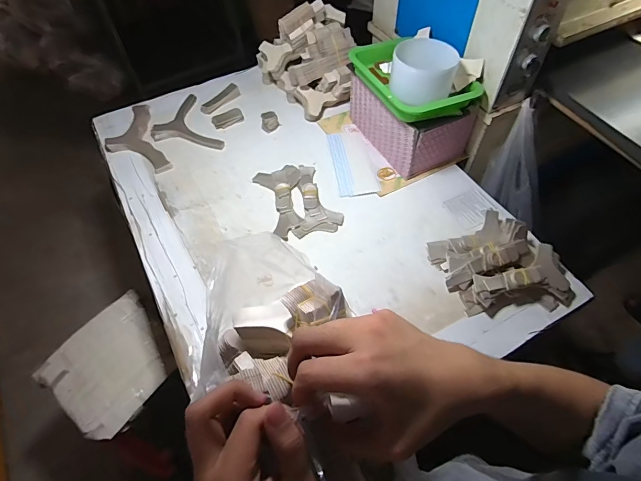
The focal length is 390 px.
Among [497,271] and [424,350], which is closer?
[424,350]

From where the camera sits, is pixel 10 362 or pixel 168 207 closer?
pixel 168 207

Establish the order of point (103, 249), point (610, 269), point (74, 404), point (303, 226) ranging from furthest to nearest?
point (103, 249) > point (610, 269) > point (74, 404) > point (303, 226)

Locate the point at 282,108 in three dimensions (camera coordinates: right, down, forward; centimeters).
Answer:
(-10.4, -35.8, 105.4)

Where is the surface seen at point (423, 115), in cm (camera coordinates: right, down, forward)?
(20.4, -24.7, 76.8)

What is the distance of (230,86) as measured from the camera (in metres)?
1.090

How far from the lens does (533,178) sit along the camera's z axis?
0.916m

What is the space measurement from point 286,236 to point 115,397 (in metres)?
0.561

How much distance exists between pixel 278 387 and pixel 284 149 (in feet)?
2.478

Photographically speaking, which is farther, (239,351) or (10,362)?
(10,362)

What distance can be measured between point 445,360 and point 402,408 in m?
0.052

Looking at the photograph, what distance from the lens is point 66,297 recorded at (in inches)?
67.20

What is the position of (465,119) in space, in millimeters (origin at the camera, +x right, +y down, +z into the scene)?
(311, -259, 835)

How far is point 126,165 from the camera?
3.048ft

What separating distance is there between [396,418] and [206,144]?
870 mm

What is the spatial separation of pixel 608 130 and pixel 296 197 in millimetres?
622

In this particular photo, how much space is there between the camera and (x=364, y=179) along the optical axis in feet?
2.963

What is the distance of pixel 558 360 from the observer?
4.693ft

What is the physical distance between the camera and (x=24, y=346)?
152.9 centimetres

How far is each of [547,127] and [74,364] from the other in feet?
5.490

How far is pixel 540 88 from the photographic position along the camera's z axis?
0.826 metres

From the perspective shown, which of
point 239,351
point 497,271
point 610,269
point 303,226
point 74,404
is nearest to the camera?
point 239,351

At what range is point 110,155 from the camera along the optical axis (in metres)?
0.953
